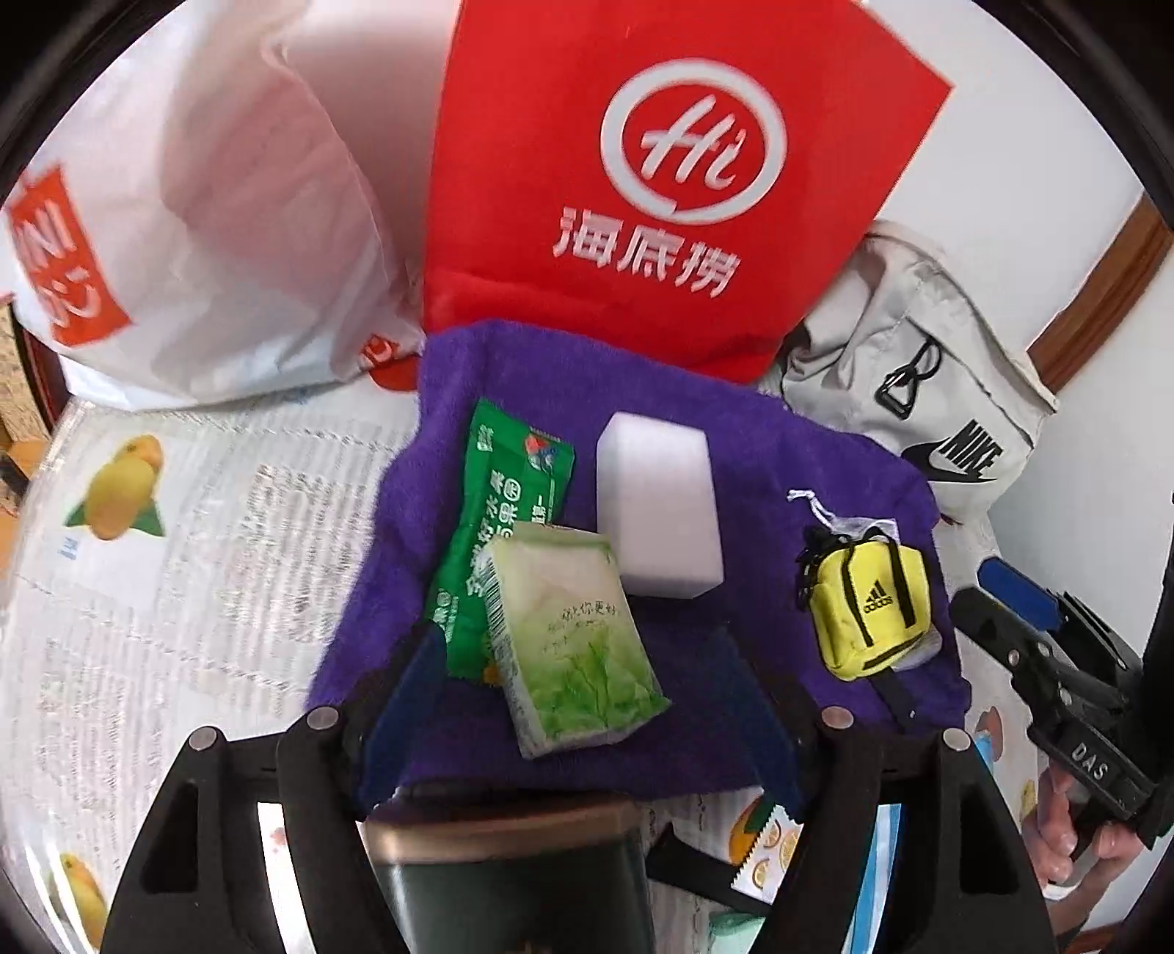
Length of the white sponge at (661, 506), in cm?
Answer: 8.4 centimeters
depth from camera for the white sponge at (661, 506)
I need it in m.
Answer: 0.192 meters
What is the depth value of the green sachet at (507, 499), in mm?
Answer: 188 millimeters
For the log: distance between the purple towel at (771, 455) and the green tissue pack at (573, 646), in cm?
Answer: 17.5 centimeters
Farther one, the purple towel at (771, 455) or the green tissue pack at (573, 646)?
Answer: the purple towel
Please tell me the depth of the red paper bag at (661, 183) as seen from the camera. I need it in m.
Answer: 0.165 meters
